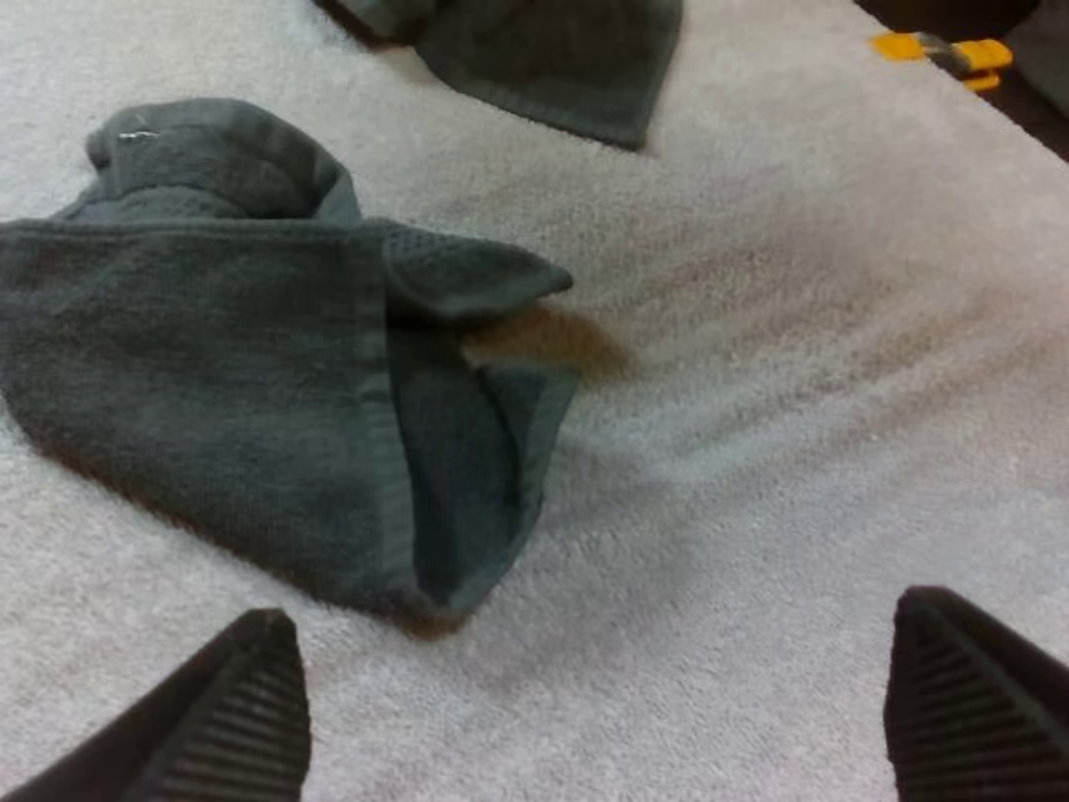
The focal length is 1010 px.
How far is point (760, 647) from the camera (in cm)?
37.0
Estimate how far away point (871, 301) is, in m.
0.516
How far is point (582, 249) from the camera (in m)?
0.495
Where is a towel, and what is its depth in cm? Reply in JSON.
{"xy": [227, 346], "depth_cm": 36.4}
